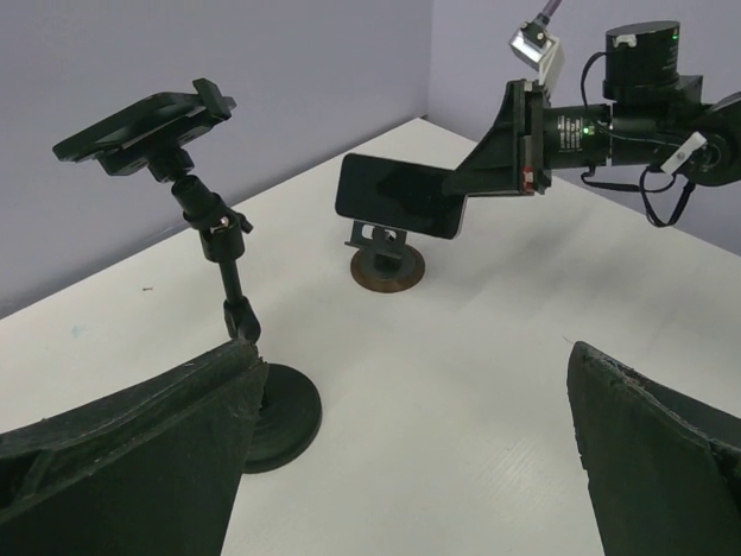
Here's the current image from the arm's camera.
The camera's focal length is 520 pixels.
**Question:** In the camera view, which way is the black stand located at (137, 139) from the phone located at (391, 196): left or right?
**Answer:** Left

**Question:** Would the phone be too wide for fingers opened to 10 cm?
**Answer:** Nope

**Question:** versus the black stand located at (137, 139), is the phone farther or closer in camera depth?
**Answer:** Farther

